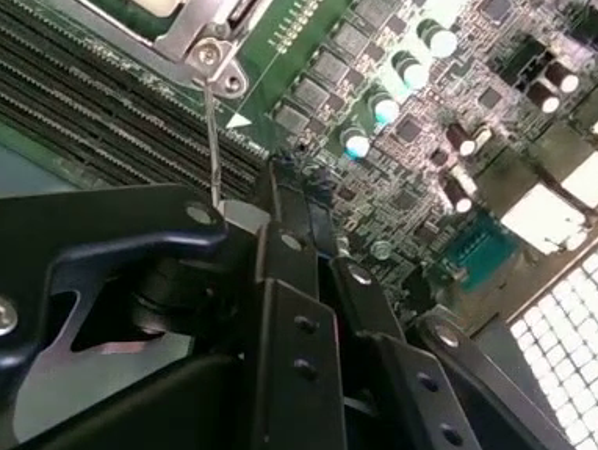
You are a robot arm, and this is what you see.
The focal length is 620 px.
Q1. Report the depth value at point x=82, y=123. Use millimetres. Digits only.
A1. 203

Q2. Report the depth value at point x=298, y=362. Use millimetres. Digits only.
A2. 83

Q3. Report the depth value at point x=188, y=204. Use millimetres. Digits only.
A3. 112

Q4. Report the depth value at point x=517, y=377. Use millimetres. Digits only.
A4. 200

